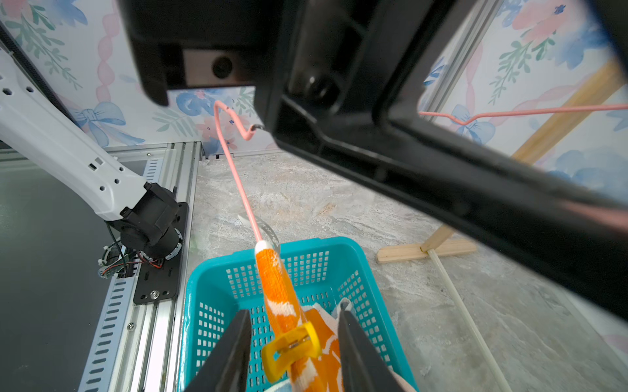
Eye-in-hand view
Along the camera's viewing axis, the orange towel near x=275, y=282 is 13 cm out.
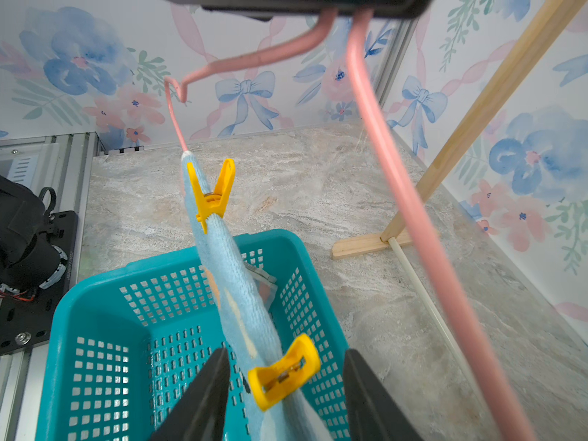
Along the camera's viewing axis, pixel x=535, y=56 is 22 cm out.
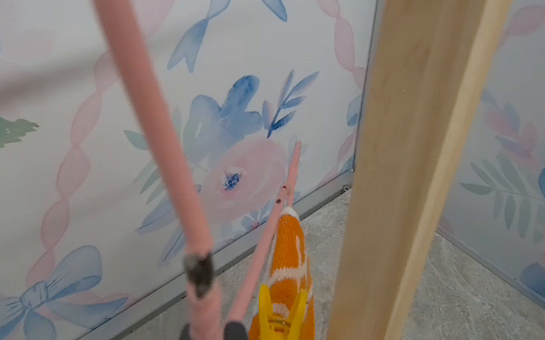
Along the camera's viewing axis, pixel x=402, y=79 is 12 cm out.
